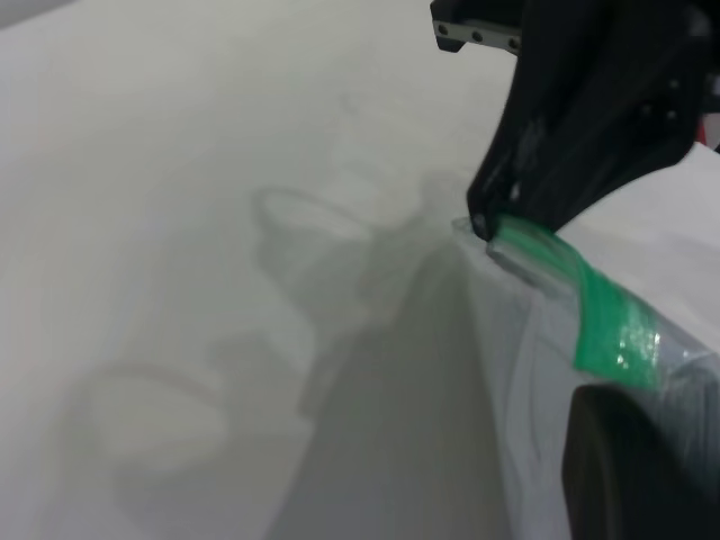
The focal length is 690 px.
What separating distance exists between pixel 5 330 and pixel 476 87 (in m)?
0.41

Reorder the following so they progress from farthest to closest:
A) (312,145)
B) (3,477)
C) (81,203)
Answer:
(312,145), (81,203), (3,477)

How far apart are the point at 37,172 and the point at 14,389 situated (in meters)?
0.12

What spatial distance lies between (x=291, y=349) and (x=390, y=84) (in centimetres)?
27.4

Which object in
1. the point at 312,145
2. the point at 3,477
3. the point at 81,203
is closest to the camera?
the point at 3,477

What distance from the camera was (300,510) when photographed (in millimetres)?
247

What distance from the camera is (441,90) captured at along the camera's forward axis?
1.730 feet

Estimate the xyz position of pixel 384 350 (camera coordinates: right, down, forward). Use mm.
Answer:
(8, 34, 319)

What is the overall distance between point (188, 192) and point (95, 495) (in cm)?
16.3

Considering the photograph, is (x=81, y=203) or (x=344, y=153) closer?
(x=81, y=203)

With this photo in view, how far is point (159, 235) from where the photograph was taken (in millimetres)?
314

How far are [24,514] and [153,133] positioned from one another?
0.700 feet

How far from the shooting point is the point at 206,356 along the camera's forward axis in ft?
0.92

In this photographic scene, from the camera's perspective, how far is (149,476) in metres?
0.23

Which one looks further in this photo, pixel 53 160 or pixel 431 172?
pixel 431 172

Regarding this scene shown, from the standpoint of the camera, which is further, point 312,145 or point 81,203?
point 312,145

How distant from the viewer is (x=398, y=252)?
1.227ft

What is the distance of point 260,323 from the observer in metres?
0.30

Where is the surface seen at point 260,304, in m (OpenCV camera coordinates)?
(-0.048, 0.012, 0.309)

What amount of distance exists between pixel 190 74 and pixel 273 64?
0.07m

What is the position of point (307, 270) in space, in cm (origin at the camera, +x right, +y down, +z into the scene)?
(-2.9, -0.4, 33.6)

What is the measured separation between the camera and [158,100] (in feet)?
1.26

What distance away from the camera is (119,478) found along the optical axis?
23.1 cm
